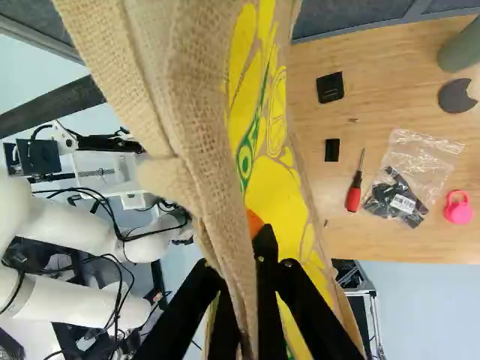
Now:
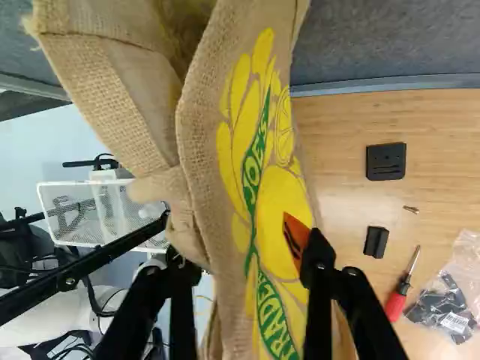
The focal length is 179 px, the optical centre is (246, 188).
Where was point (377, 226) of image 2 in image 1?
[331, 138]
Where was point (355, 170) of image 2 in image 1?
[311, 97]
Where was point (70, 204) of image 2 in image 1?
[95, 167]
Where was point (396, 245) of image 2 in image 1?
[347, 150]
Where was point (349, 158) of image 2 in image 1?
[306, 89]
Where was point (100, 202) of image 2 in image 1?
[119, 170]
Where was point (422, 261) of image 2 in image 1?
[368, 160]
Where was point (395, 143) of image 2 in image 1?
[335, 73]
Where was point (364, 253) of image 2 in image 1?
[325, 160]
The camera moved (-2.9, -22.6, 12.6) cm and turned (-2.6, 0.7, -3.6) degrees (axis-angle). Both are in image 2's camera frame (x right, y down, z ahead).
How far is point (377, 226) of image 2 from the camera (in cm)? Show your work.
In image 1: (331, 138)
Lens distortion: small
With the camera's turn undone = (331, 138) rotated by (2.6, -0.7, 3.6) degrees = (333, 135)
Parallax in y = 135 - 226 = -91 px
Pixels from centre = 135 - 188 = -53 px
Depth = (focal length · move down - pixels from centre · move ahead) / parallax = (179 · (-22.6) - (-53) · 12.6) / (-91) = (-4045.4 - (-667.8)) / (-91) = -3377.6 / (-91) = 37.1 cm
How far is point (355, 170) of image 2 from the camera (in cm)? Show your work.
In image 1: (311, 97)
Lens distortion: small
With the camera's turn undone = (311, 97) rotated by (2.6, -0.7, 3.6) degrees = (316, 91)
Parallax in y = 91 - 170 = -79 px
Pixels from centre = 91 - 188 = -97 px
Depth = (focal length · move down - pixels from centre · move ahead) / parallax = (179 · (-22.6) - (-97) · 12.6) / (-79) = (-4045.4 - (-1222.2)) / (-79) = -2823.2 / (-79) = 35.7 cm
